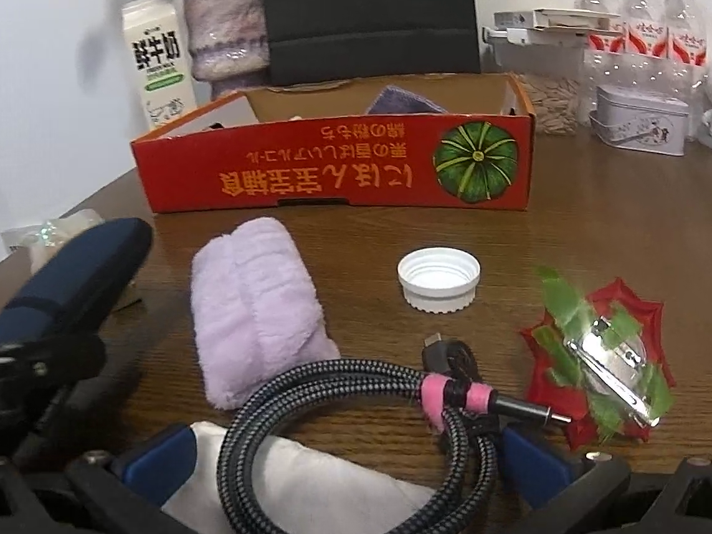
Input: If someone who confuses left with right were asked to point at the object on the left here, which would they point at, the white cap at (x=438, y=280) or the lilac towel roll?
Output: the white cap
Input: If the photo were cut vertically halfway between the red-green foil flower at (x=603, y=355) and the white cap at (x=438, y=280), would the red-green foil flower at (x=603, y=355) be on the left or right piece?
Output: right
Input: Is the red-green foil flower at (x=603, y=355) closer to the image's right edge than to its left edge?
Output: yes
